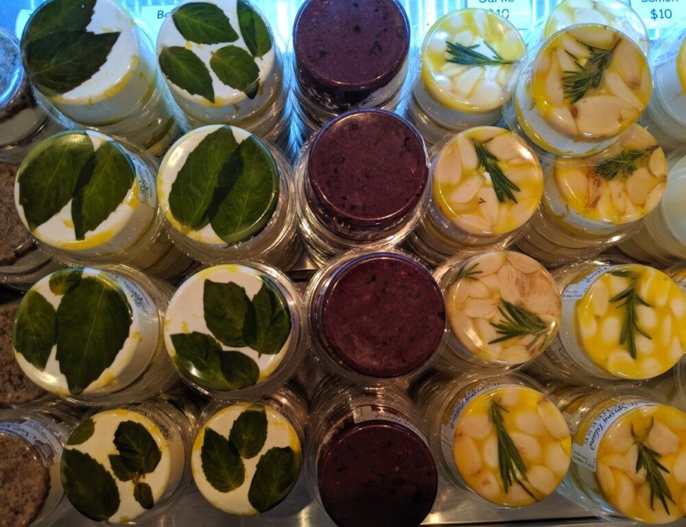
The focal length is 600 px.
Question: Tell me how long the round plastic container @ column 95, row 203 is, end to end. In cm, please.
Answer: 10.4 centimetres

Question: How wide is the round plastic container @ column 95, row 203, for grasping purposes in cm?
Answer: 7.3 centimetres

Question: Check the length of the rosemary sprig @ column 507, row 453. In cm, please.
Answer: 6.0 centimetres

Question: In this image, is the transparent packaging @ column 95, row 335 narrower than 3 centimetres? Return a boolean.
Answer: false

